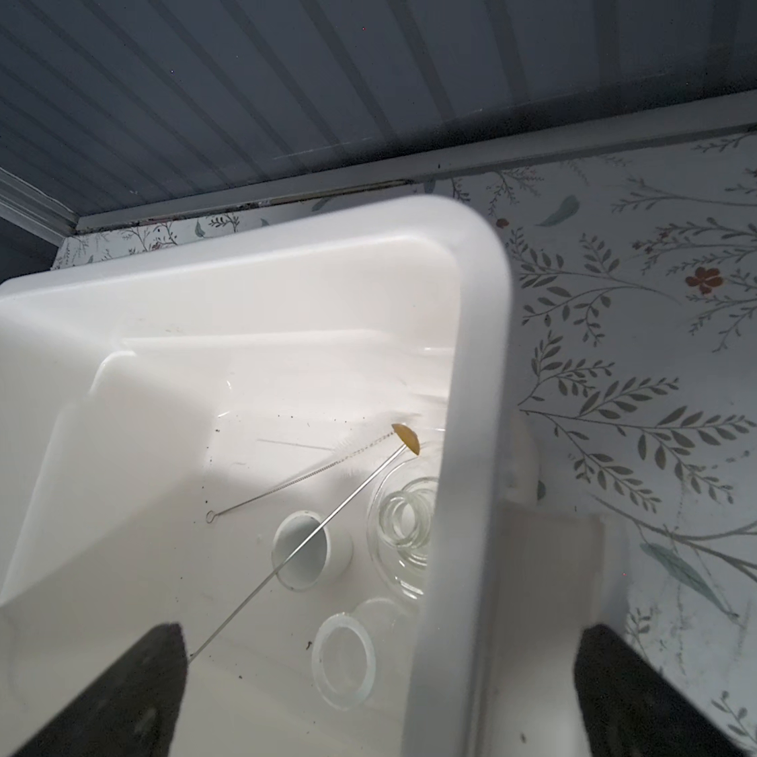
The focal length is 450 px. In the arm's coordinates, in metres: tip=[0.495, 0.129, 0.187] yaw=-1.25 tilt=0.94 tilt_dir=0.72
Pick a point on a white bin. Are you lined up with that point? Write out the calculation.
White bin: at (481, 350)
Where the gripper would land, going straight down: (534, 606)
Gap right in the picture ≈ 0.027 m (as if seen from straight overhead; perspective puts the point's pixel left of the landing spot)
Gap up in the picture ≈ 0.059 m
Picture right, in the arm's axes = (cos(yaw), sin(yaw)) = (cos(-1.25), sin(-1.25)) = (0.315, -0.949)
Picture up, in the arm's axes = (-sin(yaw), cos(yaw)) = (0.949, 0.315)
Move = gap right × picture right + gap up × picture up = 0.027 × (0.315, -0.949) + 0.059 × (0.949, 0.315) = (0.064, -0.007) m
Target = tip + move = (0.495, 0.129) + (0.064, -0.007) = (0.559, 0.122) m
Distance to move = √(0.064² + (-0.007)²) = 0.064 m
Lined up (within 0.02 m)? 0.064 ≥ 0.02, so no
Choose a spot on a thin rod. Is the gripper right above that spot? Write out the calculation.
Thin rod: at (243, 604)
Where the gripper would land, going straight down: (534, 606)
Gap right in the picture ≈ -0.210 m
Gap up in the picture ≈ -0.001 m
Picture right, in the arm's axes = (cos(yaw), sin(yaw)) = (cos(-1.25), sin(-1.25)) = (0.315, -0.949)
Picture up, in the arm's axes = (-sin(yaw), cos(yaw)) = (0.949, 0.315)
Move = gap right × picture right + gap up × picture up = -0.210 × (0.315, -0.949) + (-0.001) × (0.949, 0.315) = (-0.067, 0.199) m
Target = tip + move = (0.495, 0.129) + (-0.067, 0.199) = (0.428, 0.328) m
Distance to move = √((-0.067)² + 0.199²) = 0.210 m
Lined up (within 0.02 m)? 0.210 ≥ 0.02, so no
